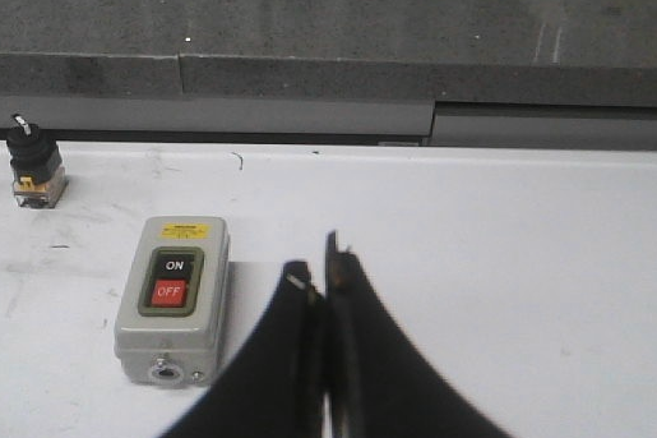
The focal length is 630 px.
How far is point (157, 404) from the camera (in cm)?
37.5
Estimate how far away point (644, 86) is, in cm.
53.6
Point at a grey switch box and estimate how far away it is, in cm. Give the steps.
Pixel: (171, 308)
Edge pixels: (161, 384), (182, 215)
Apparent size = sqrt((182 - 161)**2 + (384 - 215)**2) = 170 px
Real size ~ 10.6 cm
Depth = focal length * real size / apparent size = 630 * 10.6 / 170 = 39.3 cm
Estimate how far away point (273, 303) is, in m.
0.09
